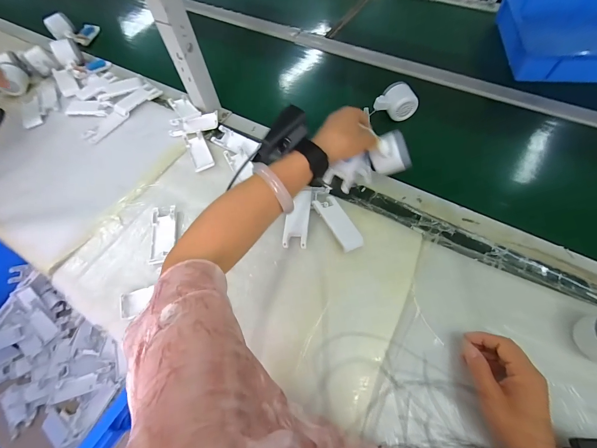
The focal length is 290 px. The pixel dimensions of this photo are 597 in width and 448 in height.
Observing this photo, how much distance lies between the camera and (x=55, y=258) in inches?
19.10

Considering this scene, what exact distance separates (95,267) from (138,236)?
7.9cm

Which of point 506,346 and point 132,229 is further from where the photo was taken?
point 132,229

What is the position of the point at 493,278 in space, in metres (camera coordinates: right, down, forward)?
(0.286, 0.080, 0.425)

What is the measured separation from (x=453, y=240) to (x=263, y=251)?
0.30 m

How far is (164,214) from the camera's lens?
0.51 meters

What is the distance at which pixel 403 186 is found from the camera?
20.15 inches

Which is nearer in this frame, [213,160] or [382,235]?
[382,235]

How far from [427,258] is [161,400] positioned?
39.2 centimetres

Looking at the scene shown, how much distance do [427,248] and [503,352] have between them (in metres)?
0.17

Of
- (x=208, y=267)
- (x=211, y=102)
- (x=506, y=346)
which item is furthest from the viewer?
(x=211, y=102)

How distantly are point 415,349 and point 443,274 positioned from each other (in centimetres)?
11.9

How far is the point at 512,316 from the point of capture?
402 millimetres

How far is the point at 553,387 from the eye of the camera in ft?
1.19

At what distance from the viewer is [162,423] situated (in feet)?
0.54

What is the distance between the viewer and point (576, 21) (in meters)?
0.72

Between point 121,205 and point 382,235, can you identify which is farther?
point 121,205

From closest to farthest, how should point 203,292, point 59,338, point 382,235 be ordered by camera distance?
point 203,292
point 382,235
point 59,338

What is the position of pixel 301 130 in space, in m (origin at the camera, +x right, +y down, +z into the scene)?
(0.003, -0.112, 0.346)

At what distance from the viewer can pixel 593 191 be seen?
40.37 inches

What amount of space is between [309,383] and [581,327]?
0.37 meters

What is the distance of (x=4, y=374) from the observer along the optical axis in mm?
652

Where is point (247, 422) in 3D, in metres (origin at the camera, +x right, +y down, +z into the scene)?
(-0.033, 0.128, 0.187)
